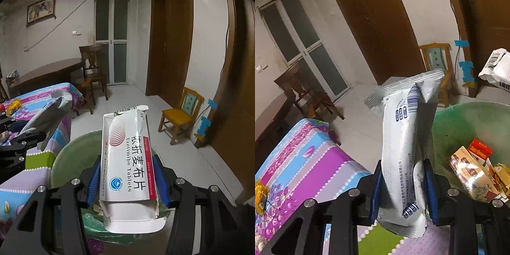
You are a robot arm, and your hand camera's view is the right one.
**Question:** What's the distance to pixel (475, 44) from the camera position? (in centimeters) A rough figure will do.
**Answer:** 91 cm from the camera.

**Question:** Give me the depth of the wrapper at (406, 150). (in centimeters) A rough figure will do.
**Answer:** 10 cm from the camera.

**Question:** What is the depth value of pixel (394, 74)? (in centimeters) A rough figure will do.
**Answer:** Around 201 cm.

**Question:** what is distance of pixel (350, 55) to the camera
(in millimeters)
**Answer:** Maybe 1988 mm.

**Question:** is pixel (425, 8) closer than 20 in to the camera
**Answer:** No.

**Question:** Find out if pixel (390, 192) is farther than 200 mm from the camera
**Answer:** No.

